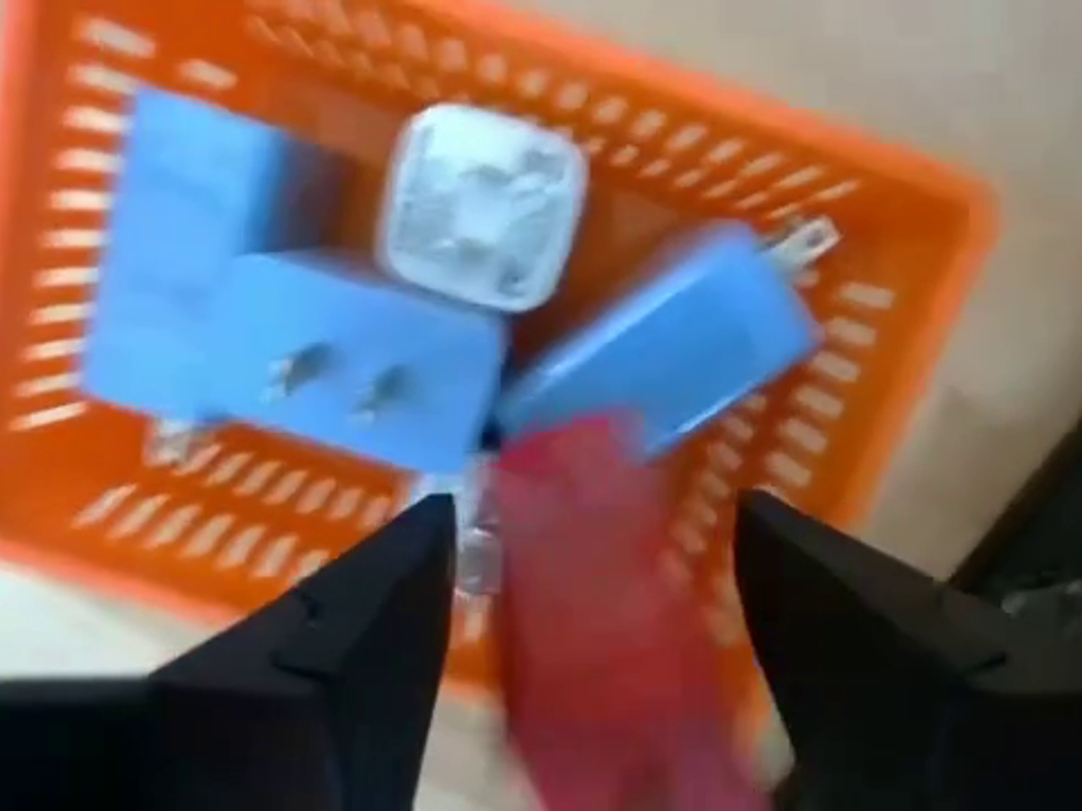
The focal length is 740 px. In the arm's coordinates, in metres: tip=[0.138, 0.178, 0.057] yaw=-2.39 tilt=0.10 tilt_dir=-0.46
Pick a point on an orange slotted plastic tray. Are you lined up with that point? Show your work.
Orange slotted plastic tray: at (898, 339)
Spot straight below the gripper: (604, 524)
Offset right in the image ≈ 0.049 m
Offset up in the image ≈ 0.024 m
Image right, in the arm's axes = (cos(yaw), sin(yaw)) = (cos(-2.39), sin(-2.39)) = (-0.731, -0.683)
Image up, in the arm's axes = (-sin(yaw), cos(yaw)) = (0.683, -0.731)
Move = offset right × image right + offset up × image up = 0.049 × (-0.731, -0.683) + 0.024 × (0.683, -0.731) = (-0.019, -0.051) m
Target = tip + move = (0.138, 0.178) + (-0.019, -0.051) = (0.119, 0.127) m
Distance to move = √((-0.019)² + (-0.051)²) = 0.054 m
Lined up (within 0.02 m)? 0.054 ≥ 0.02, so no
